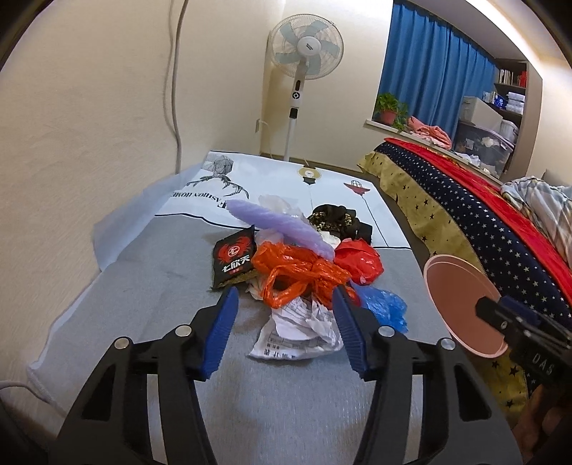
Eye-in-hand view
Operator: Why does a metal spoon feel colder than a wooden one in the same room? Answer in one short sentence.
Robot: Metal conducts heat away from your hand faster than wood does.
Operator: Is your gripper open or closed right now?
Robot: It's open.
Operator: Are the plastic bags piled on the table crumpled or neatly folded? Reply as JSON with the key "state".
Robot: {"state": "crumpled"}
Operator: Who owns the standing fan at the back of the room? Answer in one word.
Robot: Unknown
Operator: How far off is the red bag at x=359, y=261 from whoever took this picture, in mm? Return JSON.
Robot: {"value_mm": 286}
